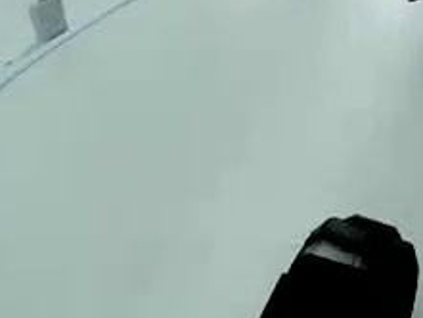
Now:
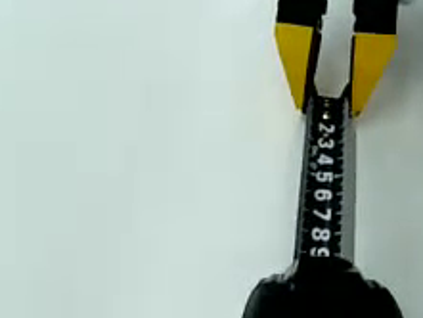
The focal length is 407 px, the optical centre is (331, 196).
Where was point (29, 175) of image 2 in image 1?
[159, 135]
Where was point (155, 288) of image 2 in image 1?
[243, 238]
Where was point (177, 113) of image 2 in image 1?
[292, 125]
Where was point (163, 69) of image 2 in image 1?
[288, 91]
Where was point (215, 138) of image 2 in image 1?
[318, 149]
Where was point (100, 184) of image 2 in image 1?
[219, 157]
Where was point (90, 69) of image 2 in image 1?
[228, 75]
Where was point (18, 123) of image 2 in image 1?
[156, 96]
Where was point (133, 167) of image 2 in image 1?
[248, 152]
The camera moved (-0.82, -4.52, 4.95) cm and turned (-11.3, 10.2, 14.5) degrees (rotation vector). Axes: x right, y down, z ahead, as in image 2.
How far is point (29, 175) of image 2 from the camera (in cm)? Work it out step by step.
Same point in image 1: (159, 135)
Lens distortion: too large to triangulate
Estimated depth ~ 19.8 cm
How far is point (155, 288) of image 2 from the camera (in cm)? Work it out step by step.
Same point in image 1: (243, 238)
Lens distortion: too large to triangulate
Estimated depth ~ 17.2 cm
